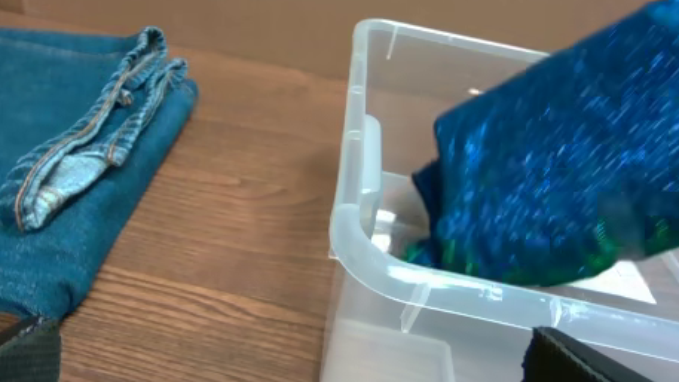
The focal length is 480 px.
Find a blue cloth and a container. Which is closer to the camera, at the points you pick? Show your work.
Blue cloth: pixel (586, 174), depth: about 24.0 cm
Container: pixel (366, 205), depth: about 18.4 cm
Compare the depths: 18.4 < 24.0
Closer: container
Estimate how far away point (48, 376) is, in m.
0.092
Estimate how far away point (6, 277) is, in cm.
24.2
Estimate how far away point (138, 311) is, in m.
0.285
